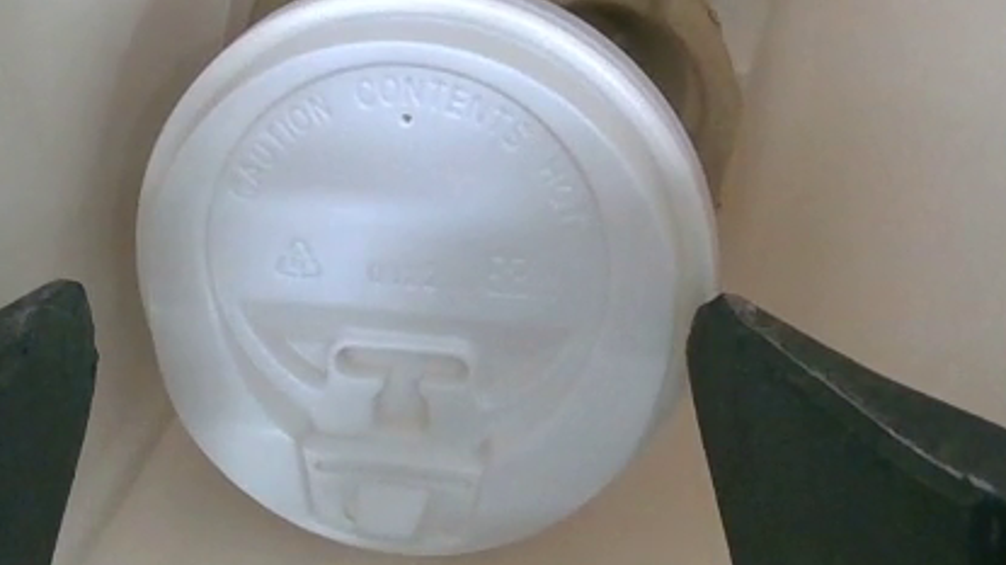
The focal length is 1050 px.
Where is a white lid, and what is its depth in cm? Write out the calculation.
Pixel: (425, 214)
Opposite edges: (256, 499), (584, 24)
Span in pixels = √((584 − 256)² + (499 − 24)²) = 577 px
Actual span ≈ 8.6 cm
Depth = focal length × actual span ÷ span in pixels = 1050 × 8.6 ÷ 577 = 15.6 cm
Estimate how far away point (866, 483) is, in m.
0.09
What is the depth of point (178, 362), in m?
0.16
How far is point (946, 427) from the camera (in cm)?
9.1
